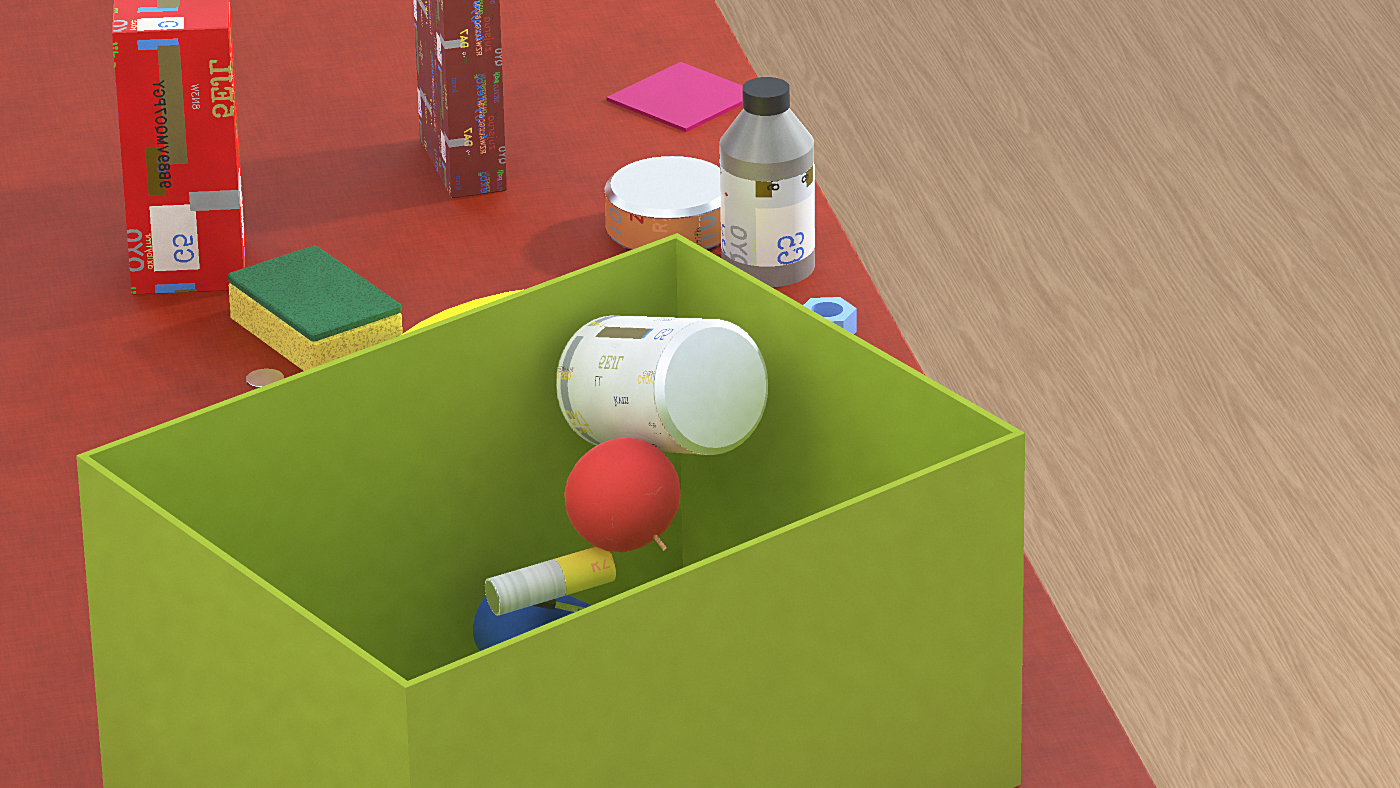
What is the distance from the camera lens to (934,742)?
298.8cm

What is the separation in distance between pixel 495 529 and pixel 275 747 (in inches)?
12.55

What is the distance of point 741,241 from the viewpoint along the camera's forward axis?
139.81 inches

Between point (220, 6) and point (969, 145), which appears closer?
point (220, 6)

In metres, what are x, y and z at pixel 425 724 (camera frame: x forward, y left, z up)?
(2.745, 0.135, -0.163)

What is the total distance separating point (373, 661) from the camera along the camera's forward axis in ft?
9.02

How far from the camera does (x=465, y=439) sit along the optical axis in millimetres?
3100

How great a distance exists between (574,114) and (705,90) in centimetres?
9.3

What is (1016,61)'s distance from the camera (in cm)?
552.4

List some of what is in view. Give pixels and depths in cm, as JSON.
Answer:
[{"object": "coin", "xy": [263, 377], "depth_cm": 346.3}, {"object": "bottle", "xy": [768, 187], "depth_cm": 352.7}]

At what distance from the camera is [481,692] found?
9.057 feet

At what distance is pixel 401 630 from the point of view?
123.02 inches

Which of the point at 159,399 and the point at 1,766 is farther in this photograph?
the point at 159,399

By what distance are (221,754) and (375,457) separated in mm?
229

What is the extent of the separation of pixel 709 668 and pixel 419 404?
0.976 ft

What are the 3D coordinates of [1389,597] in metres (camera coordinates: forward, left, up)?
(4.611, -0.570, -0.168)

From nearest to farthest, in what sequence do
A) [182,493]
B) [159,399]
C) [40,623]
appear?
[182,493]
[40,623]
[159,399]

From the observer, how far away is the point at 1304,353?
4984 millimetres
